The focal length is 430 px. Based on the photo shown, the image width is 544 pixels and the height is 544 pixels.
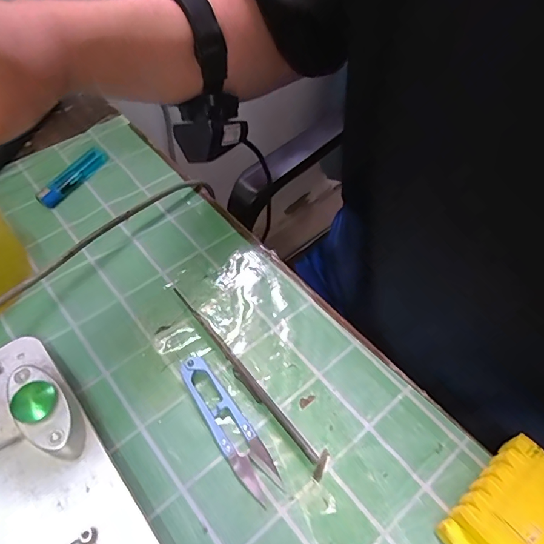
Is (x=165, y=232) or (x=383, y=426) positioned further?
(x=165, y=232)

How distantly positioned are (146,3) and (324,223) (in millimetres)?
915

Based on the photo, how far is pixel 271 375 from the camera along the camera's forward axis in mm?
307

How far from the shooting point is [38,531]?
0.753 feet

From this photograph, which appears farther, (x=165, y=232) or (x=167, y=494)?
(x=165, y=232)

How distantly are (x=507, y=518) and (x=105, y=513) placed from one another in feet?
0.729

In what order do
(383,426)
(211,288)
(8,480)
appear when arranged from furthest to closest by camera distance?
(211,288) > (383,426) > (8,480)

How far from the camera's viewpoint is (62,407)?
247 millimetres

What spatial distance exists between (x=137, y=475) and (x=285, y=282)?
17.3 centimetres

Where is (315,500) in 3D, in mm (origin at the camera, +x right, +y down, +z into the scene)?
(27, 139, 261)

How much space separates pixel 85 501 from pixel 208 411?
8.7 centimetres

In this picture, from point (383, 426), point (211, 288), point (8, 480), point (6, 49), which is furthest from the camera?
point (211, 288)

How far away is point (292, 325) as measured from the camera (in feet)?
1.084

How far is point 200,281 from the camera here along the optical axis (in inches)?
13.80

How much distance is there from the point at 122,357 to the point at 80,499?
3.79 inches

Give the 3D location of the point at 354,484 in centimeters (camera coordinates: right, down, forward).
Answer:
(5.1, 13.3, 26.8)

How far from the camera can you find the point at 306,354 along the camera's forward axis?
317 millimetres

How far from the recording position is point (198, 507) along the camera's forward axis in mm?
258

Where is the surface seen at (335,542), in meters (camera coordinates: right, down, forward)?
(0.037, 0.157, 0.249)

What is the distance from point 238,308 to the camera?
0.337 metres

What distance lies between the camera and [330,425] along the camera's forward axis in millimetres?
287

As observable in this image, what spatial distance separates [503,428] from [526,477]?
95mm

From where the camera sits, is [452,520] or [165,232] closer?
[452,520]
